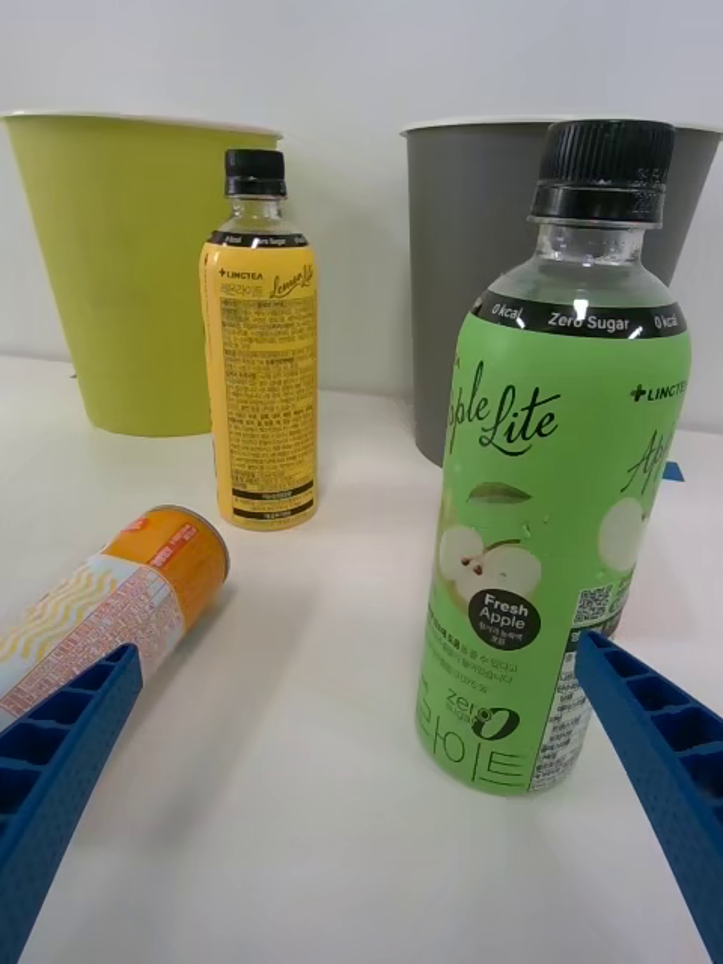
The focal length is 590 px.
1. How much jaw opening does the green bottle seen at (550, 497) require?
I'd say 5.8 cm.
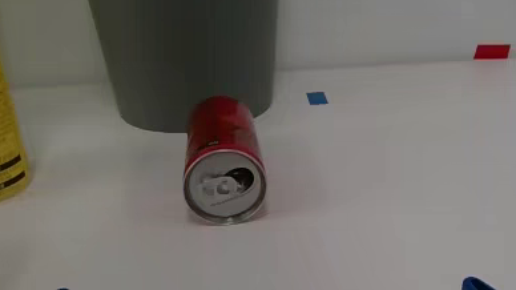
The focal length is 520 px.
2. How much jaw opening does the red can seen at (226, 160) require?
I'd say 4.8 cm.
